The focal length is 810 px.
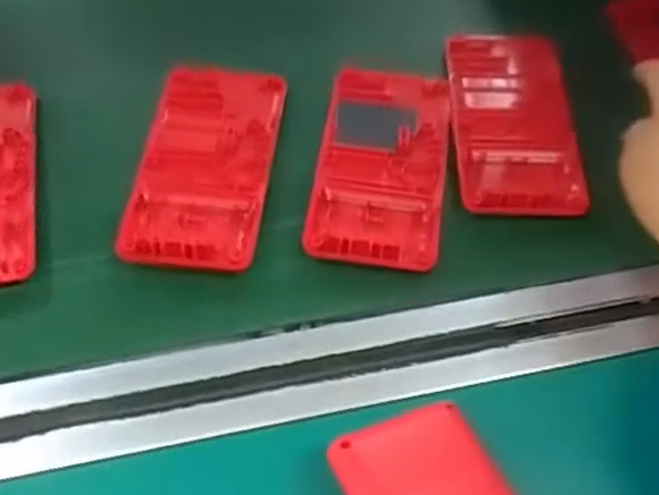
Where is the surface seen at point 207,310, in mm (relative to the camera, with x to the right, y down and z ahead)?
(-55, 28, 367)

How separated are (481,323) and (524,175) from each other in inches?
3.23

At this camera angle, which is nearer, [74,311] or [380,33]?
[74,311]

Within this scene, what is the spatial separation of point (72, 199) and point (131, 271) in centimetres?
5.3

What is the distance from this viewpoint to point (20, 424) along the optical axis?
1.083 feet

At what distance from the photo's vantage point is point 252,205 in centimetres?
38.1

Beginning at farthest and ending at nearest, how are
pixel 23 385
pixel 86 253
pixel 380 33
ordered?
pixel 380 33 > pixel 86 253 > pixel 23 385

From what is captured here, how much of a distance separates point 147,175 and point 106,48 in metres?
0.151

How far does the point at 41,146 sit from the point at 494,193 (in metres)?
0.229

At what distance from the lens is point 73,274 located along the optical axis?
373 millimetres

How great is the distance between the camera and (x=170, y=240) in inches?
14.39

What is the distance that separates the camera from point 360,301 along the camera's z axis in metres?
0.366

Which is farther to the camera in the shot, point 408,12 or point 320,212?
point 408,12

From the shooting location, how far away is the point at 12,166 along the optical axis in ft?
1.291

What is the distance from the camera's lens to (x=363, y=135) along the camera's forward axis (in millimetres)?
405

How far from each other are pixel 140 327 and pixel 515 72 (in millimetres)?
237

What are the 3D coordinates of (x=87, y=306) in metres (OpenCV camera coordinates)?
(-0.110, 0.027, 0.372)

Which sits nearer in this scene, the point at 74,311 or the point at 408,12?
the point at 74,311

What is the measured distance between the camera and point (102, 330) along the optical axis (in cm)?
37.1

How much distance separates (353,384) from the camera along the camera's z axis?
0.344m

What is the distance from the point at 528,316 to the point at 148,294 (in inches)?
6.84

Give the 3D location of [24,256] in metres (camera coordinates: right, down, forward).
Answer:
(-0.137, 0.004, 0.367)

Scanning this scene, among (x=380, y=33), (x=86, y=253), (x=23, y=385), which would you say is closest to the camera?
(x=23, y=385)
